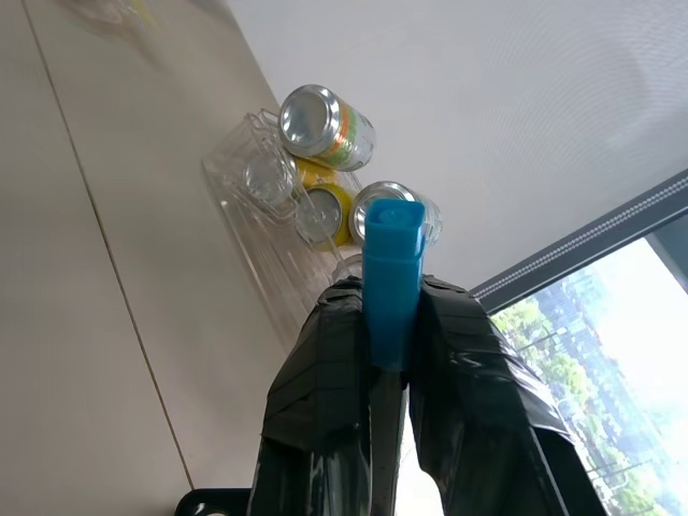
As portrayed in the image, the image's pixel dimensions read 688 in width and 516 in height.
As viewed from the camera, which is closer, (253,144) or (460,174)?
(253,144)

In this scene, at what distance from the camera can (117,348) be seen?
232 mm

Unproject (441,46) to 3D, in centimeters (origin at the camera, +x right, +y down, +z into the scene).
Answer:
(16.1, -33.5, 66.0)

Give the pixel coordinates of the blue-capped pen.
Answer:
(390, 282)

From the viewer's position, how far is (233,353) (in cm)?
30.2

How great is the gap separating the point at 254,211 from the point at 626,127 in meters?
0.57

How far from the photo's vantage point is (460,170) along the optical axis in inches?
26.95

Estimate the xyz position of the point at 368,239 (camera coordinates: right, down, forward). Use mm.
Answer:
(5, -3, 73)

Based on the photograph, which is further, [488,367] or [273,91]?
[273,91]

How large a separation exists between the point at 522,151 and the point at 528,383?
2.222 feet

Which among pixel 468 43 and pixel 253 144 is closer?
pixel 253 144

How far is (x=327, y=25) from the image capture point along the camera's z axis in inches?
27.45

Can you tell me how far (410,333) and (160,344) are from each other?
217 millimetres

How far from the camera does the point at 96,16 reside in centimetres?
36.6

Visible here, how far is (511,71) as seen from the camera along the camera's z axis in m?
0.64

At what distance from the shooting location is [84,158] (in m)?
0.29

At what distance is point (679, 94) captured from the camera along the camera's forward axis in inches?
22.94

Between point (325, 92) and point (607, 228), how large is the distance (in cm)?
54.1
